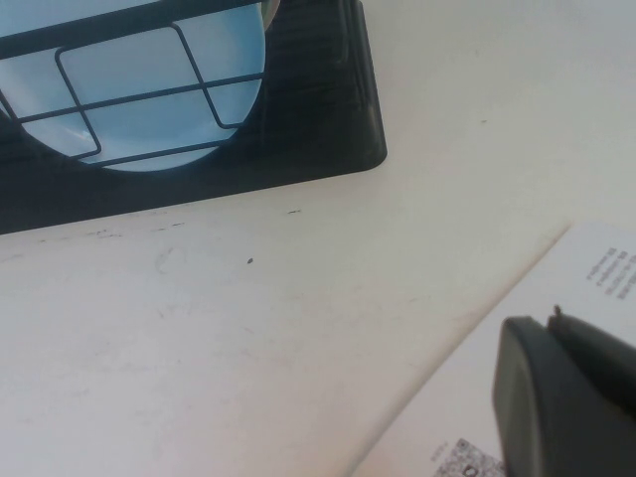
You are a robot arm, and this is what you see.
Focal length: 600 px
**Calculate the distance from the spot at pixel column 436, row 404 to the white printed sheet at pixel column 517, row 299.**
76 millimetres.

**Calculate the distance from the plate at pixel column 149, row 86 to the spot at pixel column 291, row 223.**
138 millimetres.

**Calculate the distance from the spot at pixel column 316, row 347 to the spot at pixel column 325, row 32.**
303 millimetres.

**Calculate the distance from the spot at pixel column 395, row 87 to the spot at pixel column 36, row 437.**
330 millimetres.

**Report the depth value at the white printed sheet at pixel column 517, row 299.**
298 millimetres.

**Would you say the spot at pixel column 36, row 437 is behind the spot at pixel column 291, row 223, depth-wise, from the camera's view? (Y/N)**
N.

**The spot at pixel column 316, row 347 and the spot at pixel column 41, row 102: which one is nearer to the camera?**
The spot at pixel column 316, row 347.

